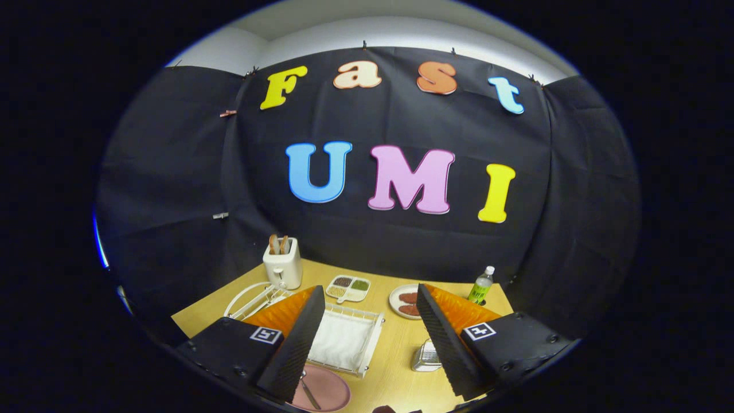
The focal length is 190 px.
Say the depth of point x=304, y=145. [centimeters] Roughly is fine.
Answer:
77 centimeters
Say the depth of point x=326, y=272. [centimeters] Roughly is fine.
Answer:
76 centimeters
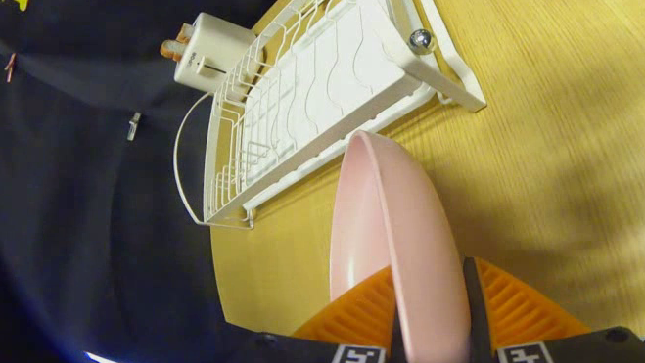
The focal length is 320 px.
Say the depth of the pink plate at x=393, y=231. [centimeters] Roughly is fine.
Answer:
10 centimeters
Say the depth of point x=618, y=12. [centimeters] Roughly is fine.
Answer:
12 centimeters
